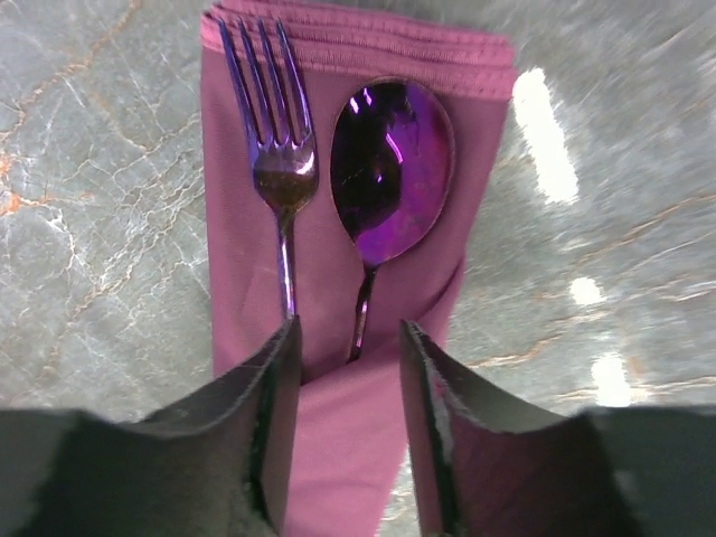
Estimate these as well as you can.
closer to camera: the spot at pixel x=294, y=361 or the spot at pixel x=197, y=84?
the spot at pixel x=294, y=361
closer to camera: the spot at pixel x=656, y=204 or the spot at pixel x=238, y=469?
the spot at pixel x=238, y=469
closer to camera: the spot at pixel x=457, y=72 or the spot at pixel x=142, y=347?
the spot at pixel x=457, y=72
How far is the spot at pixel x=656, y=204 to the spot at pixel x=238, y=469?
about 0.144 metres
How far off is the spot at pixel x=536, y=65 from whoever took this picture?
about 0.128 metres
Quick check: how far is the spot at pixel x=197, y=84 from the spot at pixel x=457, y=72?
about 0.086 metres
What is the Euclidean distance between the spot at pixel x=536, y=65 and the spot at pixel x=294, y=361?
about 0.112 metres
